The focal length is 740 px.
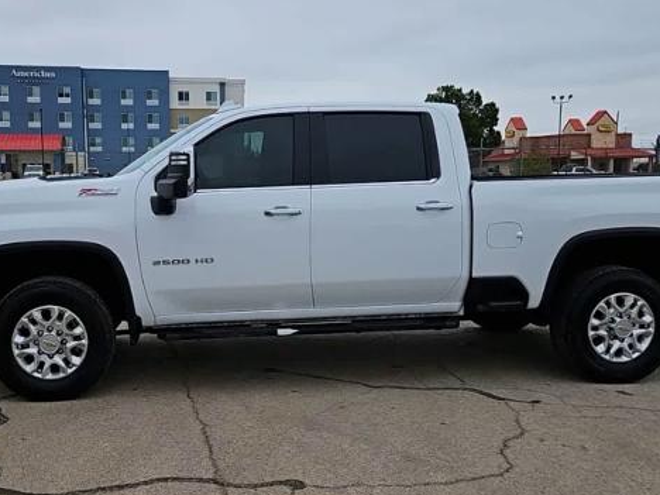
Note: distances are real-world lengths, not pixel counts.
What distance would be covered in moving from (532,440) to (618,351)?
4.98 ft

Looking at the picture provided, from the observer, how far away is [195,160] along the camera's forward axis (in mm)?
5155

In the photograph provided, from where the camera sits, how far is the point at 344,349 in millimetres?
6667

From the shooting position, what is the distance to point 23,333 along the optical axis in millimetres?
5037

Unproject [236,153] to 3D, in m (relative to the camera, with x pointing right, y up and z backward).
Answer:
(-0.66, 0.67, -5.23)

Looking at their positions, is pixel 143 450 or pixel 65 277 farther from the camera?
pixel 65 277

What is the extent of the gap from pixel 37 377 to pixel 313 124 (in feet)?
8.56

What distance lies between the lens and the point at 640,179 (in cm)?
545

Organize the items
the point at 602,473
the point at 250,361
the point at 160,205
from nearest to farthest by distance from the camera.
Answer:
1. the point at 602,473
2. the point at 160,205
3. the point at 250,361

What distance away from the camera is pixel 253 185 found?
205 inches

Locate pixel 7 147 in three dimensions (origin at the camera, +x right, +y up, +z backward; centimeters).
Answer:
(-3220, 1001, -7391)

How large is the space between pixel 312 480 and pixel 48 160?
74.7 meters

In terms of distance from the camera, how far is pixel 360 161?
5.35 m

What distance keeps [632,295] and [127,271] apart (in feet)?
11.9

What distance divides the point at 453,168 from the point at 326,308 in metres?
1.36

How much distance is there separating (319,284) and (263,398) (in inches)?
35.0

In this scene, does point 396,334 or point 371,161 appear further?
point 396,334

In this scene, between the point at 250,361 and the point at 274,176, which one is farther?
the point at 250,361

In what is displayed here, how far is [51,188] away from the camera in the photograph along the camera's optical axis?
4995 mm

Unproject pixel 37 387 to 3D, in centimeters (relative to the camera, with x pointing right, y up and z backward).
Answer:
(-200, -95, -504)

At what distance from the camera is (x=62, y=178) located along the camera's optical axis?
536 cm

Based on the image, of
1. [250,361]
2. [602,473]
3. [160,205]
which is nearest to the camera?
[602,473]

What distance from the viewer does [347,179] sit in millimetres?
5280
